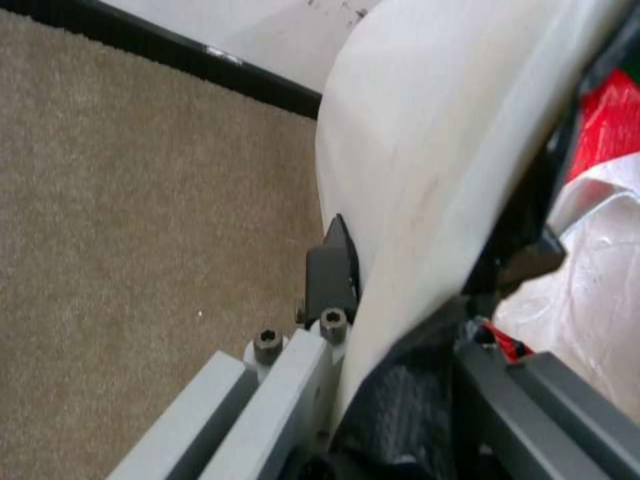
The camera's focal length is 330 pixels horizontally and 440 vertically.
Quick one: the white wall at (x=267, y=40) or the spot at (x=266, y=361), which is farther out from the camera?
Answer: The white wall at (x=267, y=40) sits farther back.
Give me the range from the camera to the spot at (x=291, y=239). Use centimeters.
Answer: It's roughly 55.4 cm from the lens.
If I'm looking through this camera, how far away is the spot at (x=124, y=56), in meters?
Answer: Approximately 0.457 m.
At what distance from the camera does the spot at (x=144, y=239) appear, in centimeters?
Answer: 42.3 cm from the camera.
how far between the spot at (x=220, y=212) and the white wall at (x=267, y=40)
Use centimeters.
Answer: That's roughly 20.9 cm.
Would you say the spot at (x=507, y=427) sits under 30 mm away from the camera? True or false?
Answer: false
